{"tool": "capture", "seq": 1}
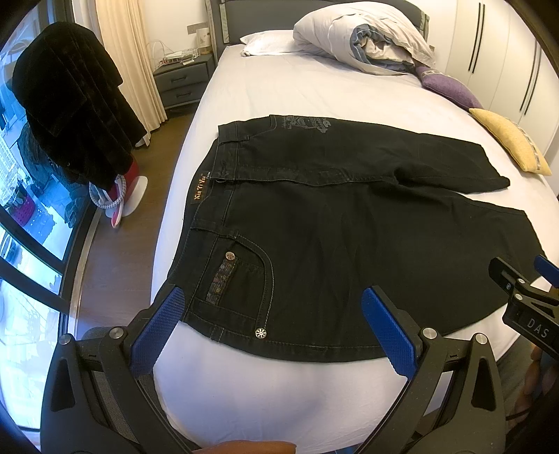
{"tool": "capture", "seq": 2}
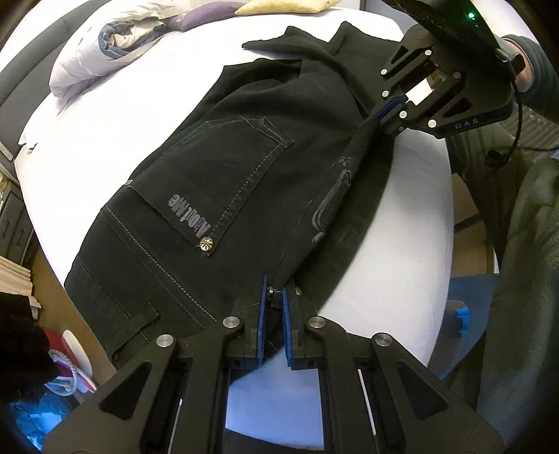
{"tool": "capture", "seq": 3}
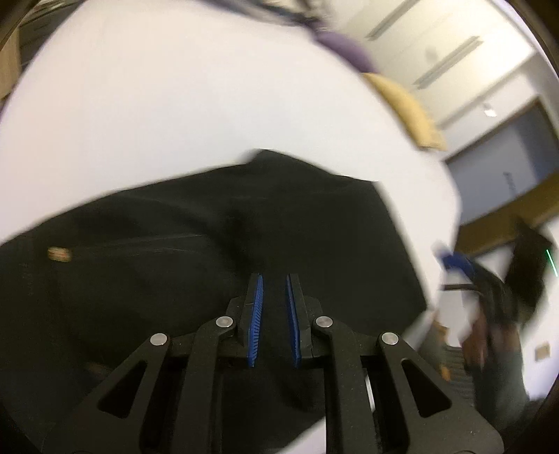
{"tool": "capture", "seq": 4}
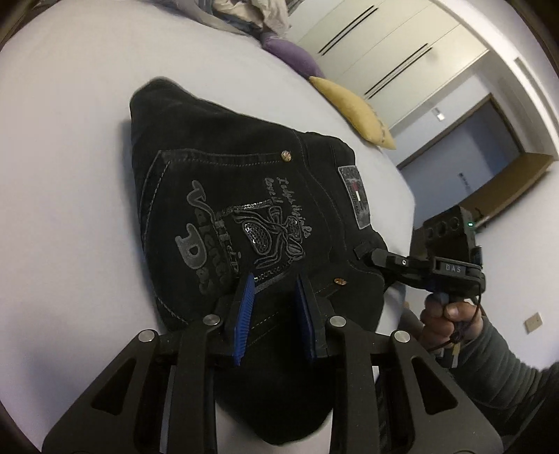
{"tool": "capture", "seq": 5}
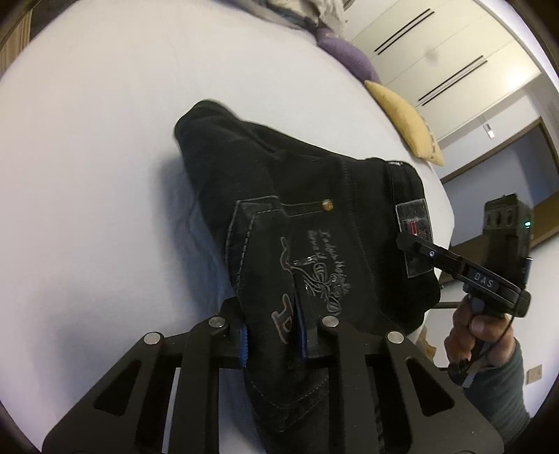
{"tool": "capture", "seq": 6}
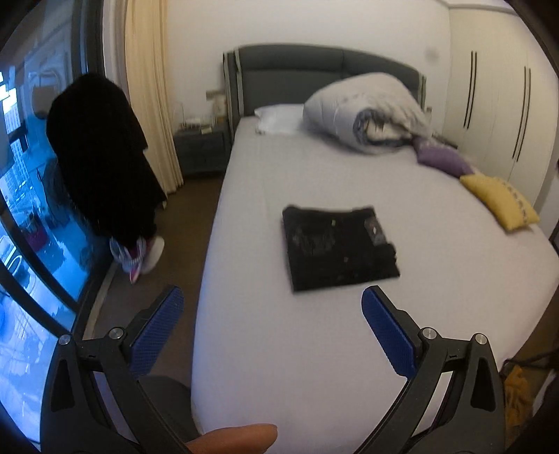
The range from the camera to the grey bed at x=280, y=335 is 0.410 meters.
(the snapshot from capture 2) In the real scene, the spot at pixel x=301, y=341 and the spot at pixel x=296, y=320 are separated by 0.012 meters, point to point.
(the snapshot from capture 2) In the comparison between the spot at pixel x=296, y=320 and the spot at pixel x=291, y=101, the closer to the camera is the spot at pixel x=296, y=320.
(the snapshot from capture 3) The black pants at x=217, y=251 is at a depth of 0.157 meters.
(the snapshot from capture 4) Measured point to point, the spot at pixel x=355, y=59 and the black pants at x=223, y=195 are 2.819 meters apart.
